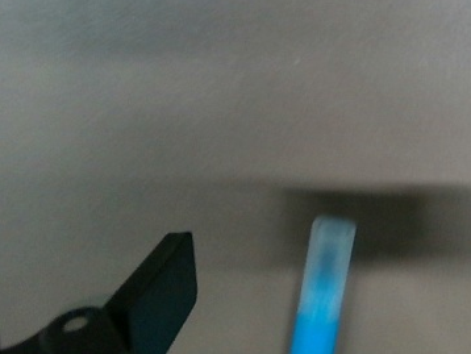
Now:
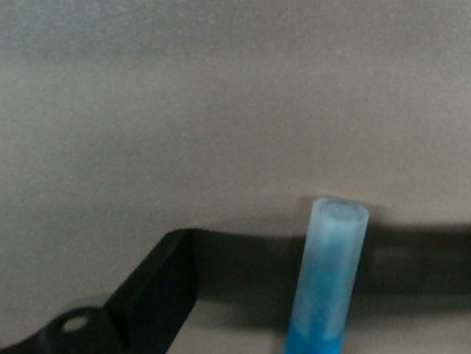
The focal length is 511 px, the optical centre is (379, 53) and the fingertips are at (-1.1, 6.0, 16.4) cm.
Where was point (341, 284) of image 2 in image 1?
[335, 283]
